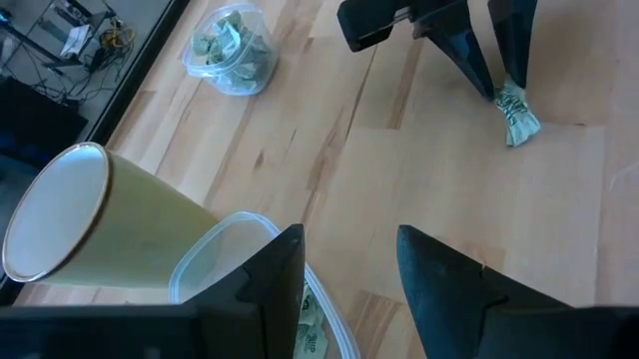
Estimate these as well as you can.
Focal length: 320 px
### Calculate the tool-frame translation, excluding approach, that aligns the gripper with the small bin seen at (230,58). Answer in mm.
100 mm to the left; 62 mm up

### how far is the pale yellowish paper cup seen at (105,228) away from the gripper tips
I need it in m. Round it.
about 0.16 m

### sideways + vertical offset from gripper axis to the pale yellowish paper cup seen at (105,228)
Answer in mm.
140 mm to the left; 36 mm down

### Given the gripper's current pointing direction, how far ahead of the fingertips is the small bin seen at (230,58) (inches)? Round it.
about 9 in

